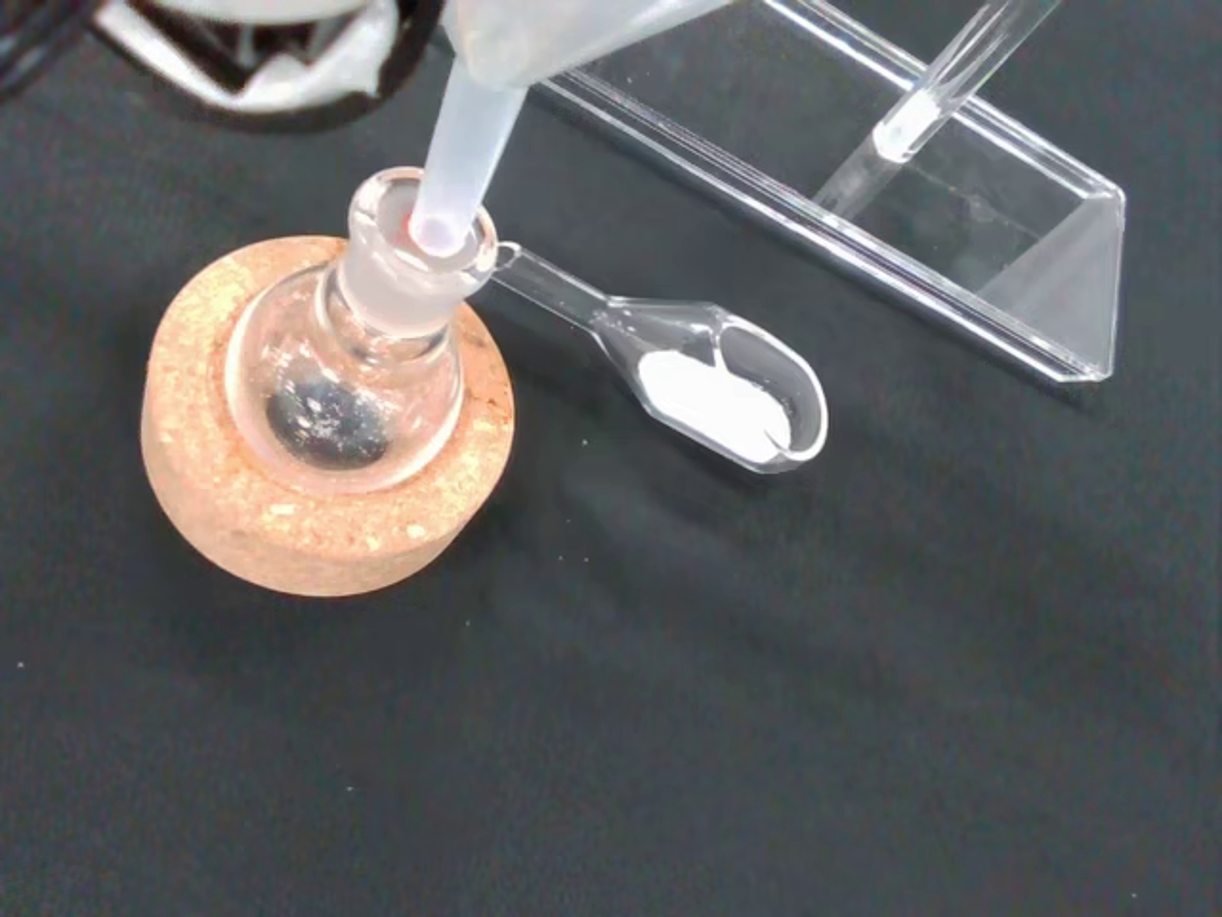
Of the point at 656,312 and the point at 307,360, the point at 656,312 is lower.
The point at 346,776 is 0 mm above the table.
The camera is 260 mm above the table.
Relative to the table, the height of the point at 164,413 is 29 mm.
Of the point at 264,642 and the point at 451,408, the point at 451,408 is higher.
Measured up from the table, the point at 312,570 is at 17 mm.
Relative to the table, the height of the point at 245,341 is 36 mm.
